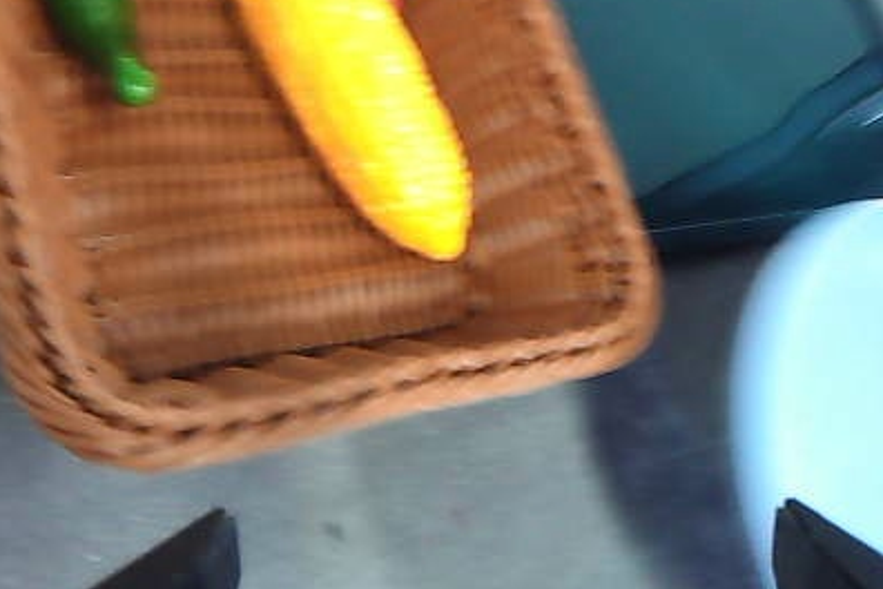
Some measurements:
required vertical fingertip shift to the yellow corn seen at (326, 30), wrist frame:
3.5 cm up.
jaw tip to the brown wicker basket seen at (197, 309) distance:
21.4 cm.
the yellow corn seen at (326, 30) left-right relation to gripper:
Left.
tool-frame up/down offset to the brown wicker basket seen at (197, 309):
4.4 cm down.
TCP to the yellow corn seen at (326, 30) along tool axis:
22.6 cm.
